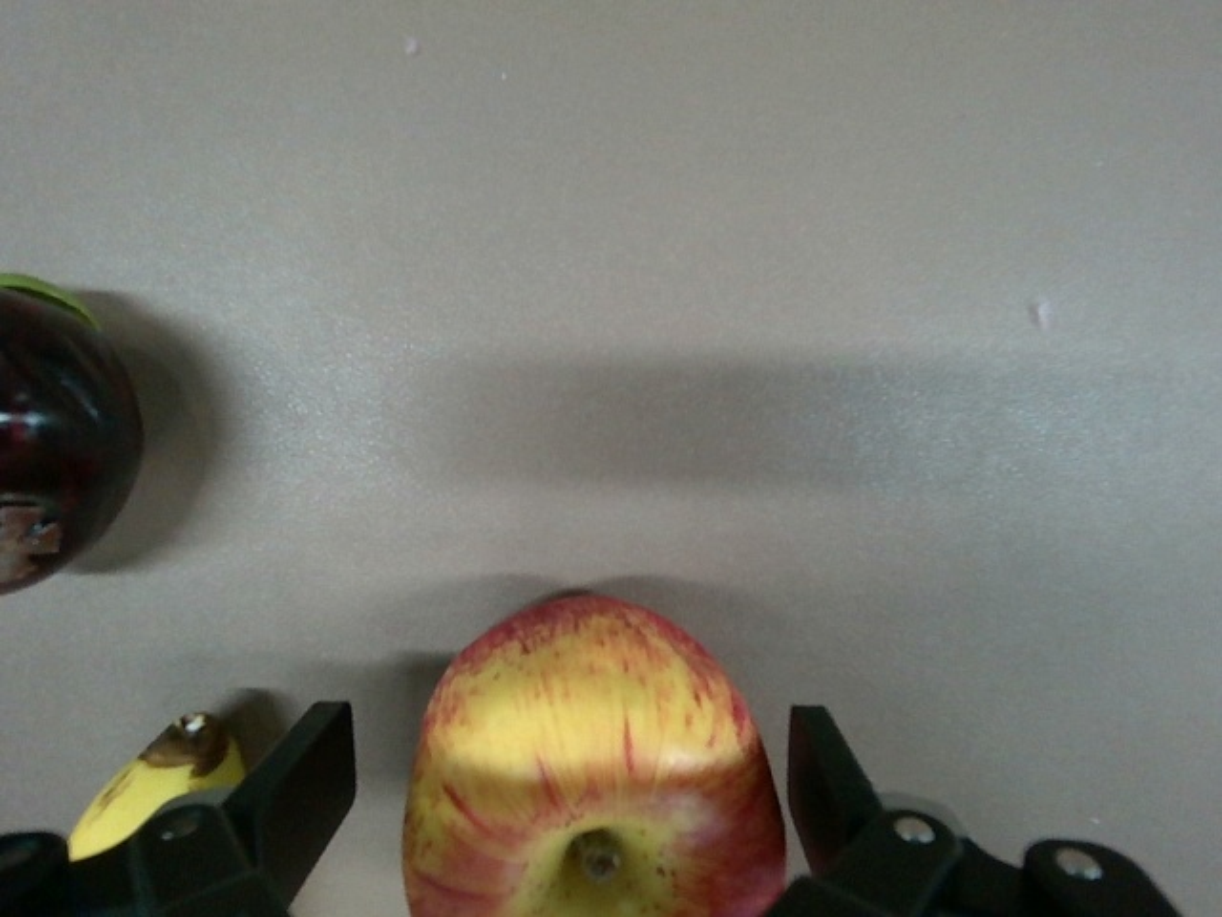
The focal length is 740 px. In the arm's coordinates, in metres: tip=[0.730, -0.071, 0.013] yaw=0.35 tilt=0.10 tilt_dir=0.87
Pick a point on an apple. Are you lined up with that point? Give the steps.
Apple: pixel (594, 765)
Spot straight below the gripper: (570, 746)
Gap right in the image ≈ 0.003 m
Gap up in the image ≈ 0.017 m, after correcting for the viewing angle (in raw pixels, the point is below the landing spot)
Image right, in the arm's axes = (cos(yaw), sin(yaw)) = (cos(0.35), sin(0.35)) = (0.939, 0.343)
Image up, in the arm's axes = (-sin(yaw), cos(yaw)) = (-0.343, 0.939)
Move = gap right * image right + gap up * image up = 0.003 * (0.939, 0.343) + 0.017 * (-0.343, 0.939) = (-0.003, 0.017) m
Goal = tip + move = (0.730, -0.071) + (-0.003, 0.017) = (0.727, -0.054) m
Distance to move = sqrt((-0.003)^2 + 0.017^2) = 0.017 m
Lined up (within 0.02 m)? 0.017 < 0.02, so yes
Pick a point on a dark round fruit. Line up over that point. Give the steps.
Dark round fruit: pixel (48, 459)
Spot straight below the gripper: (570, 746)
Gap right in the image ≈ -0.092 m
Gap up in the image ≈ 0.066 m
Image right, in the arm's axes = (cos(yaw), sin(yaw)) = (cos(0.35), sin(0.35)) = (0.939, 0.343)
Image up, in the arm's axes = (-sin(yaw), cos(yaw)) = (-0.343, 0.939)
Move = gap right * image right + gap up * image up = -0.092 * (0.939, 0.343) + 0.066 * (-0.343, 0.939) = (-0.109, 0.030) m
Goal = tip + move = (0.730, -0.071) + (-0.109, 0.030) = (0.621, -0.041) m
Distance to move = sqrt((-0.109)^2 + 0.030^2) = 0.113 m
Lined up before moving (within 0.02 m)? 0.113 >= 0.02, so no
